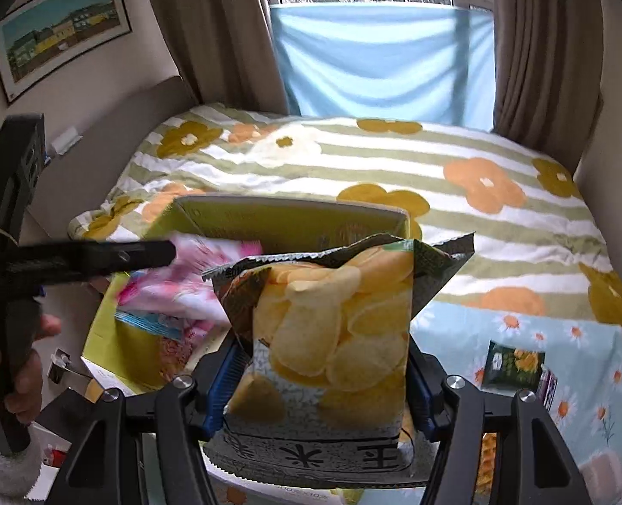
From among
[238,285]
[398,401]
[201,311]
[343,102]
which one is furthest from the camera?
[343,102]

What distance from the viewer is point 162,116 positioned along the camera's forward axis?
1.06m

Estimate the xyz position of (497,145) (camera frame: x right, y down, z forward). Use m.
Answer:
(0.723, -0.426, 0.778)

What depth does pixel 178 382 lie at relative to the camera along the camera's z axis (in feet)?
0.23

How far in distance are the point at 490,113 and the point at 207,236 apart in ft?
4.37

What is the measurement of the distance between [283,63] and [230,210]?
1260 mm

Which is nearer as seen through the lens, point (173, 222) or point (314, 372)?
point (314, 372)

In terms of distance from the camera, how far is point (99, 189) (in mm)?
819

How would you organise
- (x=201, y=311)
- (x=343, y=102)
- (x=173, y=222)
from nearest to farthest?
(x=201, y=311) → (x=173, y=222) → (x=343, y=102)

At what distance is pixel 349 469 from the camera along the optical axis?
0.213 ft

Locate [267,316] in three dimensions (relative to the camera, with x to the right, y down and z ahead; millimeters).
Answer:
(-13, 19, 79)

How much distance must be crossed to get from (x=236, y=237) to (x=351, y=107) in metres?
1.20

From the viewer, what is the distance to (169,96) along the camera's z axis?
1068 mm

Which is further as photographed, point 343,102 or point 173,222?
point 343,102

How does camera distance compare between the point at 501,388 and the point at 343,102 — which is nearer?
the point at 501,388

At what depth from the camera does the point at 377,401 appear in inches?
2.56

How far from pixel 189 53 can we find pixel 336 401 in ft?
5.15

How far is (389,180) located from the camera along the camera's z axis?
0.75 m

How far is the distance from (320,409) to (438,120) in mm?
1443

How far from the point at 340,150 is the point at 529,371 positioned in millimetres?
849

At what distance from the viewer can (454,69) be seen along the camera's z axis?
890 mm

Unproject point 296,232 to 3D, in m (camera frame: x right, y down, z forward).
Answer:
(-0.017, -0.022, 0.298)

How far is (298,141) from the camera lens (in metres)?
0.94
